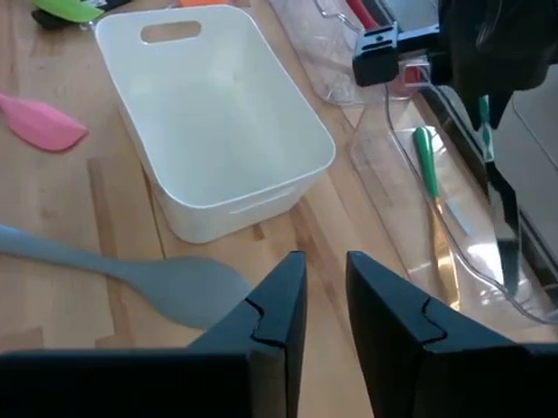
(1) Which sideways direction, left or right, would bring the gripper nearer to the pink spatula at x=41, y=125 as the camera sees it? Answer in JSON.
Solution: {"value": "left"}
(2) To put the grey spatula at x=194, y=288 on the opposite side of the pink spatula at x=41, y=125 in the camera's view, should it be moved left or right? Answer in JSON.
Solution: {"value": "left"}
